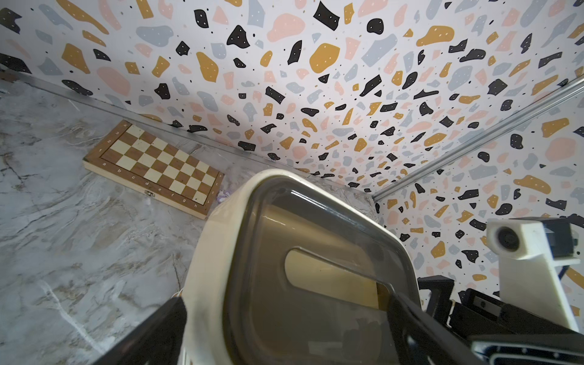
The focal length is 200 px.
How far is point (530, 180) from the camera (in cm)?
59.5
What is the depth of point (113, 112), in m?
0.483
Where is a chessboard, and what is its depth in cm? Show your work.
Pixel: (132, 157)
Edges: (142, 193), (165, 142)
Span in the image = √((165 - 142)² + (193 - 142)²) = 56 px
Real span ≈ 12.3 cm
Distance = focal length · real span / span in the image = 200 · 12.3 / 56 = 43.9 cm
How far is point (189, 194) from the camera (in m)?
0.458
